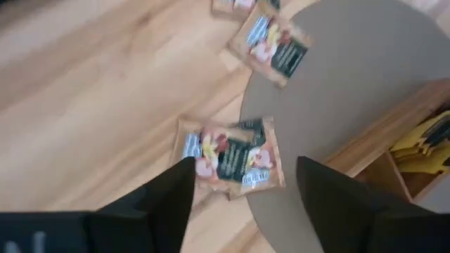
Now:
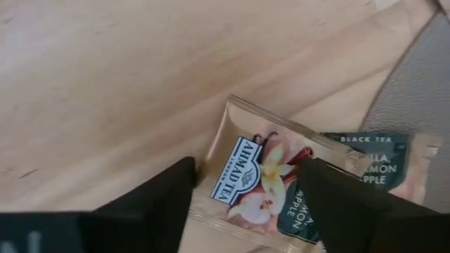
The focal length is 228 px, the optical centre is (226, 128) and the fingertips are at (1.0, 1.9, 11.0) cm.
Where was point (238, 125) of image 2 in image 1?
[187, 128]
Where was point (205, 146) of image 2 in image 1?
[173, 141]
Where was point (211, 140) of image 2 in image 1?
[175, 138]
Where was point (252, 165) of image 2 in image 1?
[196, 146]
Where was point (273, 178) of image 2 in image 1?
[209, 151]
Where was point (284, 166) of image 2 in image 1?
[213, 144]
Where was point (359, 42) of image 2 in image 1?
[226, 85]
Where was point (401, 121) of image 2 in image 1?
[254, 114]
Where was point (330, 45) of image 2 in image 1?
[214, 88]
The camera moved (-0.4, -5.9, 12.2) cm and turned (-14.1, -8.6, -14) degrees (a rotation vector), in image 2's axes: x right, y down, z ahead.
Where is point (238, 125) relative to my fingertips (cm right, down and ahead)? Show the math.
Same point in image 1: (187, 128)
Lens distortion: small
Corrected for the turn = (187, 128) rotated by (14.1, 8.6, 14) degrees = (229, 66)
Disparity in y = 66 - 125 = -59 px
Pixels from centre = 66 - 128 = -62 px
Depth = (focal length × move down - pixels from centre × move ahead) / disparity = (228 × (-5.9) - (-62) × 12.2) / (-59) = (-1345.2 - (-756.4)) / (-59) = -588.8 / (-59) = 10.0 cm
Right of the camera = (x - centre x) × depth / focal length = (238 - 226) × 10.0 / 228 = 0.5 cm
Down from the camera = (y - centre y) × depth / focal length = (125 - 128) × 10.0 / 228 = -0.1 cm
Offset = (right, down, depth) - fingertips = (0.5, -0.1, 10.0) - (1.0, 1.9, 11.0) = (-0.5, -2.0, -1.0) cm
Between the fingers? no
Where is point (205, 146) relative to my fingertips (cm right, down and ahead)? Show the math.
Same point in image 1: (173, 141)
Lens distortion: small
Corrected for the turn = (173, 141) rotated by (14.1, 8.6, 14) degrees = (212, 76)
Disparity in y = 76 - 146 = -70 px
Pixels from centre = 76 - 128 = -52 px
Depth = (focal length × move down - pixels from centre × move ahead) / disparity = (228 × (-5.9) - (-52) × 12.2) / (-70) = (-1345.2 - (-634.4)) / (-70) = -710.8 / (-70) = 10.2 cm
Right of the camera = (x - centre x) × depth / focal length = (205 - 226) × 10.2 / 228 = -0.9 cm
Down from the camera = (y - centre y) × depth / focal length = (146 - 128) × 10.2 / 228 = 0.8 cm
Offset = (right, down, depth) - fingertips = (-0.9, 0.8, 10.2) - (1.0, 1.9, 11.0) = (-1.9, -1.1, -0.8) cm
Between the fingers? maybe
